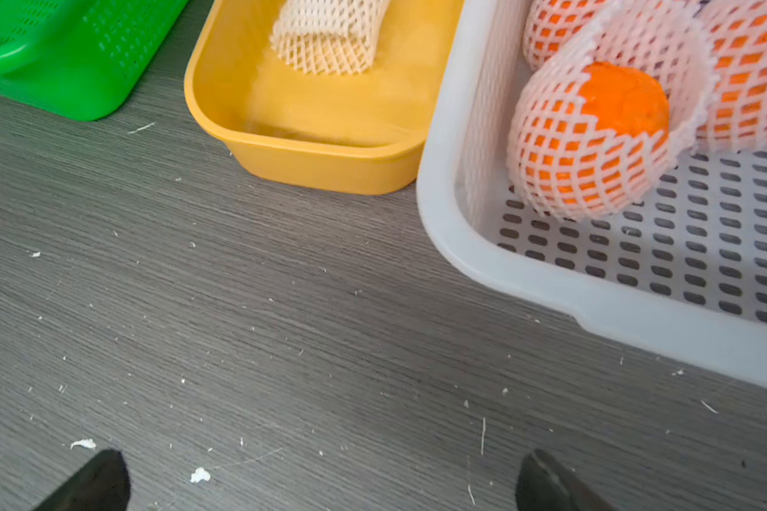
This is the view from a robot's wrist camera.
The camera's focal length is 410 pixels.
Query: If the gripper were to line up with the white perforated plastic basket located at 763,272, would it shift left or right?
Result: I'm going with right.
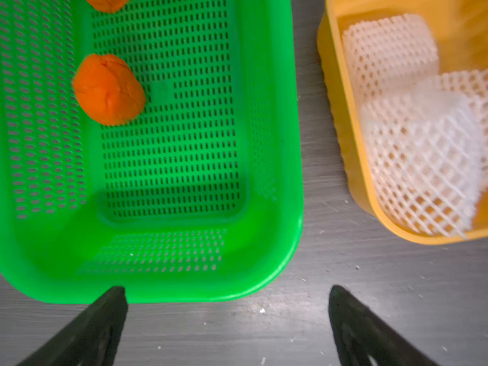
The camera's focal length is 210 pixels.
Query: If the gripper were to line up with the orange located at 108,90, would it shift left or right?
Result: I'm going with left.
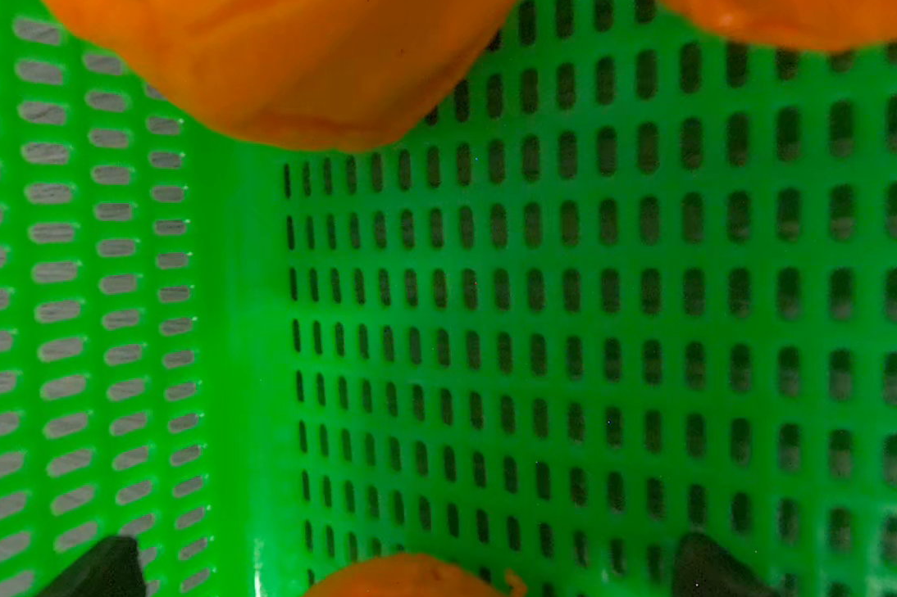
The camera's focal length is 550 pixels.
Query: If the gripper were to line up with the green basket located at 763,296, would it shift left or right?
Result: I'm going with right.
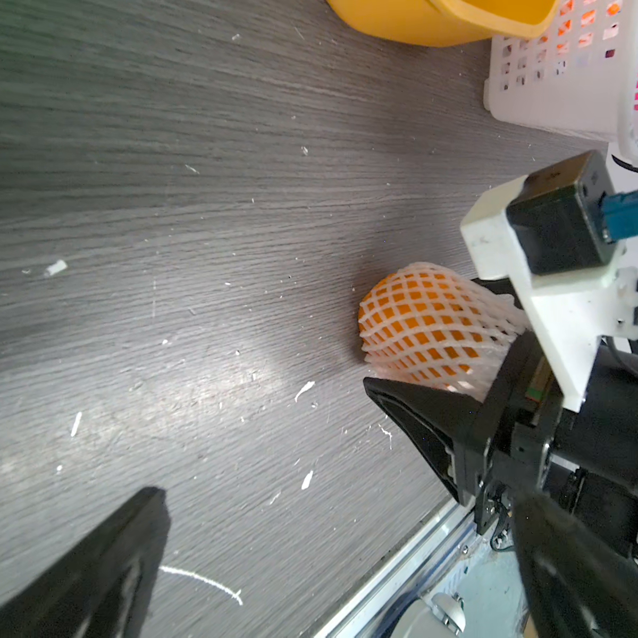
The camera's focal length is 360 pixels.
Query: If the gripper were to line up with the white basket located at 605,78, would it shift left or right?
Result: I'm going with right.
